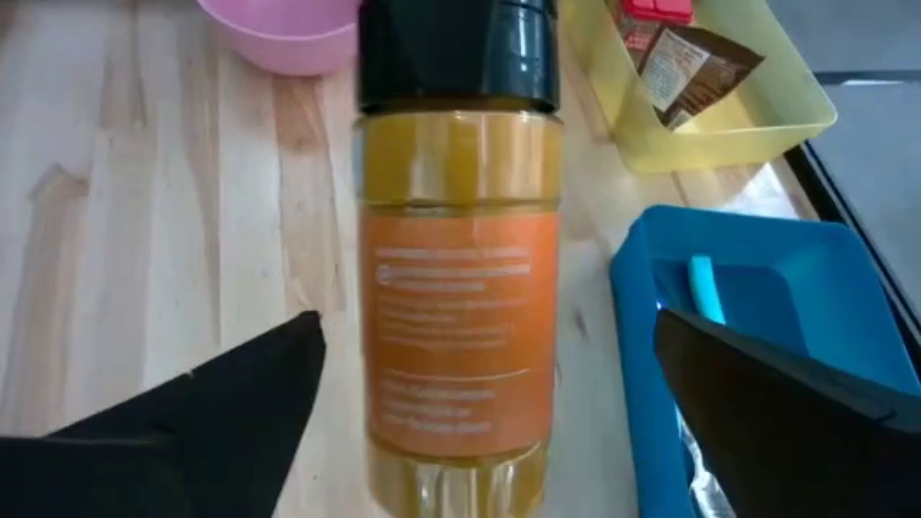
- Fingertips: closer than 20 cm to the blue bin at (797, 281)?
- No
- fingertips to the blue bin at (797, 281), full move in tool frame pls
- 281 mm to the right, then 105 mm down, then 273 mm forward
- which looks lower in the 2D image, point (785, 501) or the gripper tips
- Point (785, 501)
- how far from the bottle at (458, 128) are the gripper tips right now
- 51 mm
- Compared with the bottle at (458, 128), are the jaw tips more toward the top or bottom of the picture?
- Bottom
